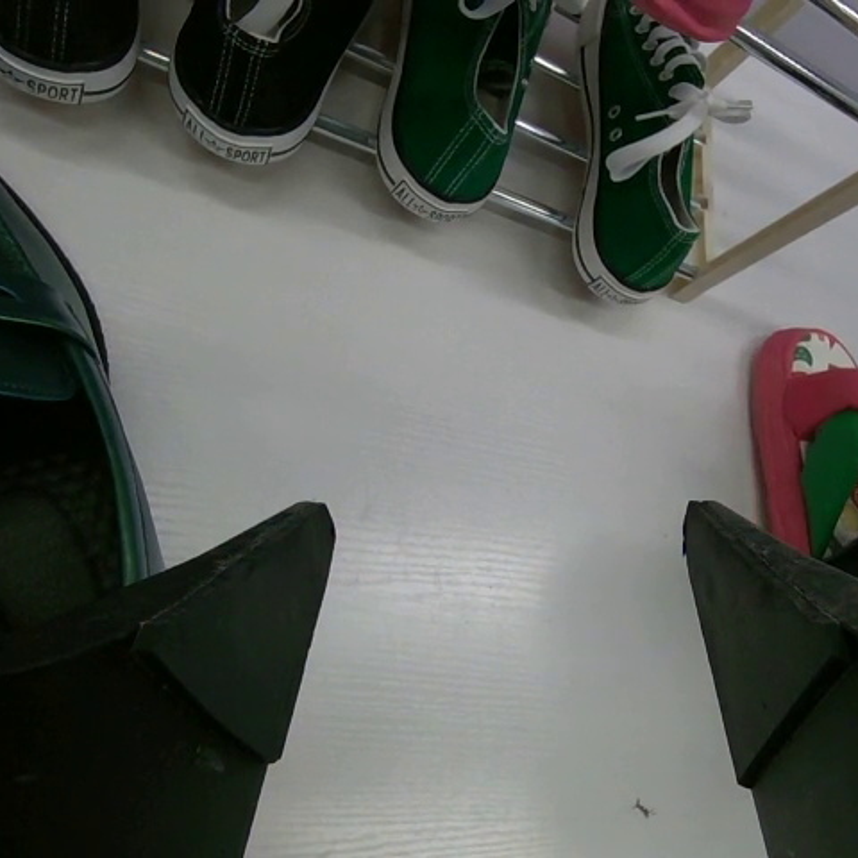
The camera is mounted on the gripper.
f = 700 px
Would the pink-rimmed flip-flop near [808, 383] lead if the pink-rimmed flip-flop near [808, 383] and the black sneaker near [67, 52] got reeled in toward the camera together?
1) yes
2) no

2)

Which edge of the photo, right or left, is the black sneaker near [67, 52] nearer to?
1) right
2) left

2)

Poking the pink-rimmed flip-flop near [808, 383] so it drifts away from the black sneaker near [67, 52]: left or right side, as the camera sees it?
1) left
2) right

1)

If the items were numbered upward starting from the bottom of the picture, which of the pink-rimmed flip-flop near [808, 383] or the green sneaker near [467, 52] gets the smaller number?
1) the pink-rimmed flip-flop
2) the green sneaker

1)

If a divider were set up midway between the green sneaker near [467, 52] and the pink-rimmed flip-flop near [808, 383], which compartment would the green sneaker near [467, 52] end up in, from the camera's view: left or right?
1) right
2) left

2)

